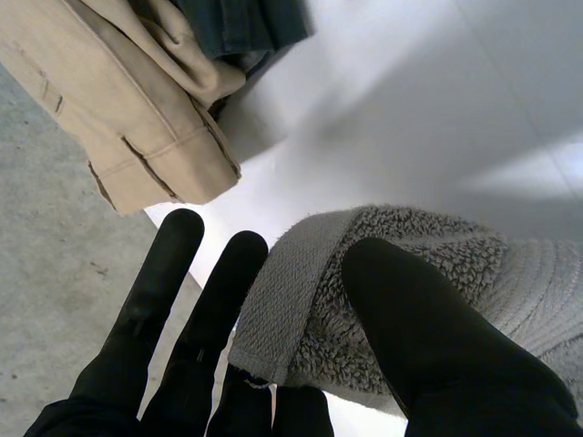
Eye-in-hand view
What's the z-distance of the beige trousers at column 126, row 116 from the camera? ~0.191 metres
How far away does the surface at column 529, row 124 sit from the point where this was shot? ~0.161 metres
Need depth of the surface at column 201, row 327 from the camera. ~0.126 metres
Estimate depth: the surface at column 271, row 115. ~0.266 metres
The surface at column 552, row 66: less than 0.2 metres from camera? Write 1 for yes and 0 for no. 1
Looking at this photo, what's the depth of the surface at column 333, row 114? ~0.229 metres
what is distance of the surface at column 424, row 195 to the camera ~0.214 metres
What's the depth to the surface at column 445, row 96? ~0.179 metres
